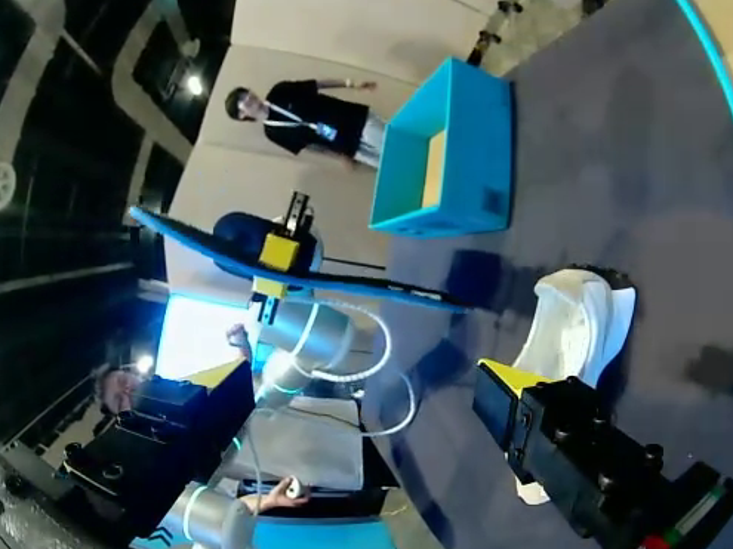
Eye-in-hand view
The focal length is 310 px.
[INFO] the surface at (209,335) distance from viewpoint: 1784 mm
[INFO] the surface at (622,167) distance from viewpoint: 268 mm
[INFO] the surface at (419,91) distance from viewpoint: 579 mm
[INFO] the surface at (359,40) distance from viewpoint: 1773 mm
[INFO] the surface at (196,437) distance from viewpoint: 65 mm
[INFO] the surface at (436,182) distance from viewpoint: 764 mm
